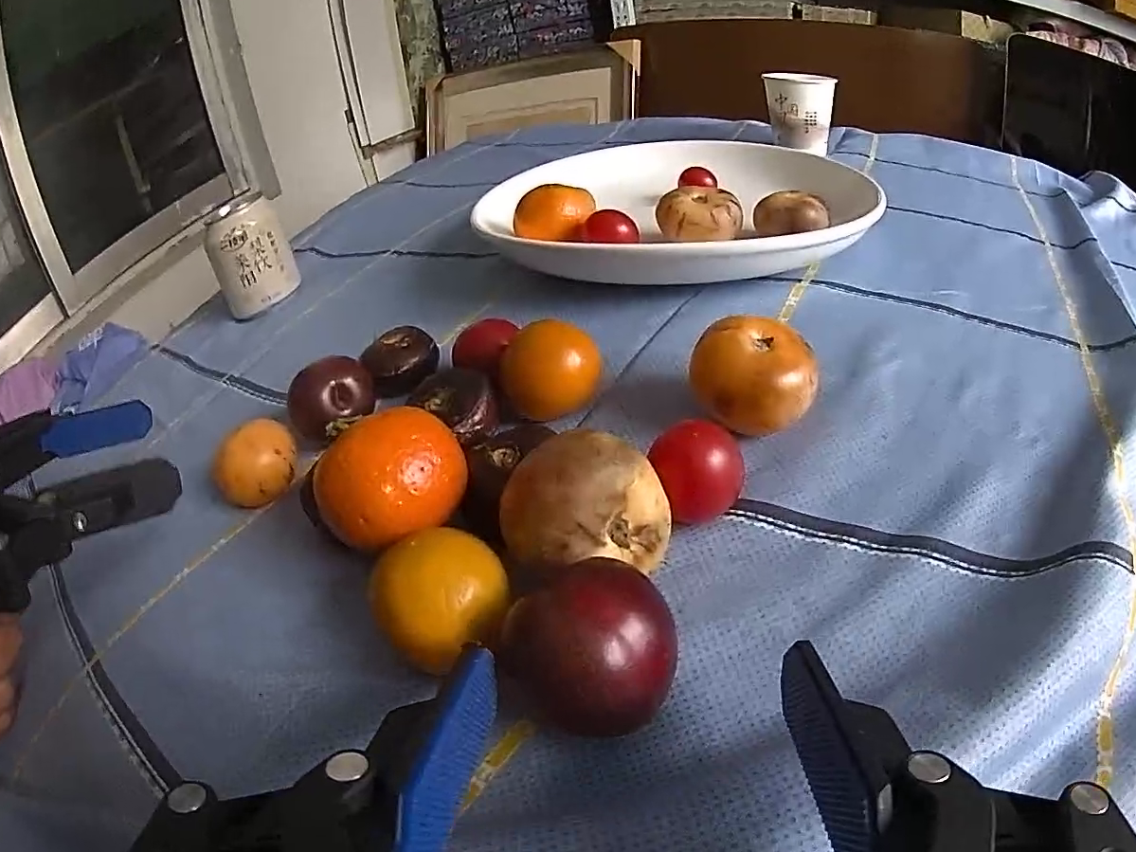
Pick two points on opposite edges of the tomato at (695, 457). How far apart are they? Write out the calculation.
Actual size ≈ 2.9 cm
Edge pixels: (681, 423), (719, 515)
Apparent size = √((719 − 681)² + (515 − 423)²) = 100 px
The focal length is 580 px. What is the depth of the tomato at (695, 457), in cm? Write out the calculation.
Depth = focal length × actual size / apparent size = 580 × 2.9 / 100 = 16.8 cm
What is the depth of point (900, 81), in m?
0.94
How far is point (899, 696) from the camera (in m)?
0.13
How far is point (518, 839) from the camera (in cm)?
11.3
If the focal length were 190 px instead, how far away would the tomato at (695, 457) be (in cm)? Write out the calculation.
Depth = focal length × actual size / apparent size = 190 × 2.9 / 100 = 5.5 cm
